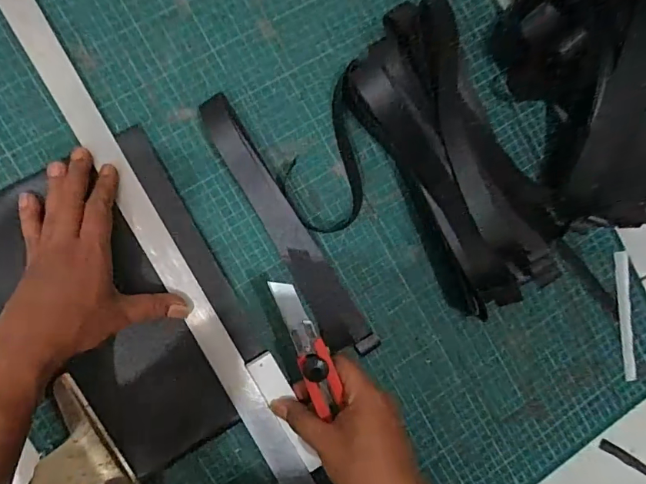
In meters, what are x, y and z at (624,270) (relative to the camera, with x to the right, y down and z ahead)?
(0.326, 0.033, 0.525)

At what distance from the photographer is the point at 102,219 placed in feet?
1.11

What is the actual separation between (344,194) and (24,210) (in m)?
0.28

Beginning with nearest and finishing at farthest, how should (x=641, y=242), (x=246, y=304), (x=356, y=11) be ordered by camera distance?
(x=246, y=304) → (x=356, y=11) → (x=641, y=242)

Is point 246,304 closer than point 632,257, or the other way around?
point 246,304

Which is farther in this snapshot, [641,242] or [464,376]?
[641,242]

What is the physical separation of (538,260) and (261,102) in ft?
0.96

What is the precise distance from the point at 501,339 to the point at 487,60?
0.29m

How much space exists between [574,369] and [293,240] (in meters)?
0.34

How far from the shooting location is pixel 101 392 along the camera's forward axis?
1.170 feet

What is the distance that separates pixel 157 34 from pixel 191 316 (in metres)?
0.26

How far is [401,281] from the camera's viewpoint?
448 millimetres

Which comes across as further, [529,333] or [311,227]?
[529,333]

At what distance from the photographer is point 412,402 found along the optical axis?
444mm

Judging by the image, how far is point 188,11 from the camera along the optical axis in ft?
1.32

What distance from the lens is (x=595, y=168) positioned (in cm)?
47.4

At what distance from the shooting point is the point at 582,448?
0.50 meters

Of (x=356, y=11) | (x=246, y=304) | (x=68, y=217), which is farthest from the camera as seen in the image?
(x=356, y=11)

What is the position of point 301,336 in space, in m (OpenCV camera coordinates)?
(-0.019, 0.076, 0.355)

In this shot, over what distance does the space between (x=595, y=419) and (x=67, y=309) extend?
537 millimetres

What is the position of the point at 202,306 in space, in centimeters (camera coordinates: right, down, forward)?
(-11.0, 5.9, 38.7)

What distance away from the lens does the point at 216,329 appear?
1.278ft

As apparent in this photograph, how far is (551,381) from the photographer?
1.614 ft
